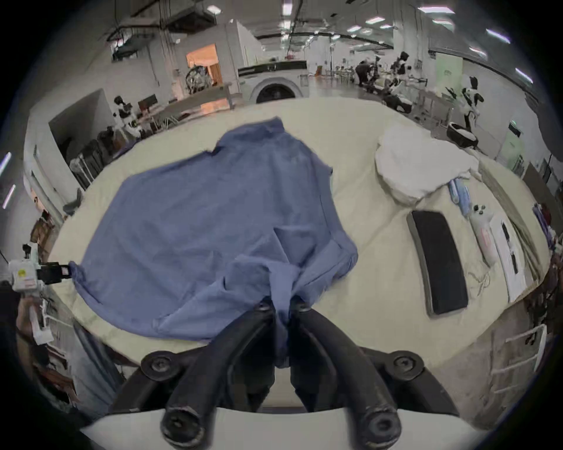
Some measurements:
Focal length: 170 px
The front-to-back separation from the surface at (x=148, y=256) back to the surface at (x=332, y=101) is 45 centimetres.
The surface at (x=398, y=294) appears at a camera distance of 16 centimetres.
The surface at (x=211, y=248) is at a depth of 23 centimetres.
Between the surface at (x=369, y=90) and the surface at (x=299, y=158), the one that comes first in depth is the surface at (x=299, y=158).
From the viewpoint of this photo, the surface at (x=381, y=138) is 36 centimetres away.
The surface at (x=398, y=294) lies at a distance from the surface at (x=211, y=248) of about 26 centimetres.
